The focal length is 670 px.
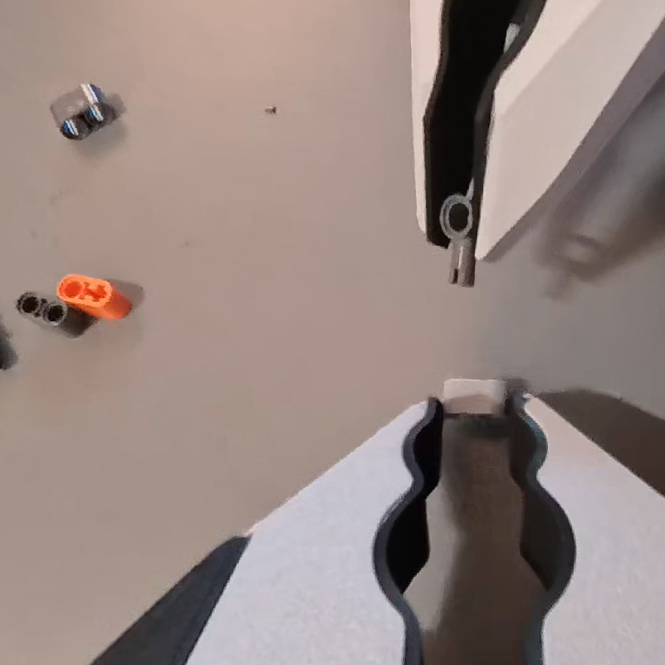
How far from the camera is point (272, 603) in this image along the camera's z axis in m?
0.081

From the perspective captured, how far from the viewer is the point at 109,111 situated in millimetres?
224

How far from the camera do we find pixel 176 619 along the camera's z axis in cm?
8.1

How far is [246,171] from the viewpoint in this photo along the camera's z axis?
8.03 inches

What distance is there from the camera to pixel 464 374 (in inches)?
6.26

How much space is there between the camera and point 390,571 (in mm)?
90

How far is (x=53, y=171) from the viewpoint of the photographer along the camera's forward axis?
22.5cm

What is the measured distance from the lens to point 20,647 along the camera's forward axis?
6.57 inches
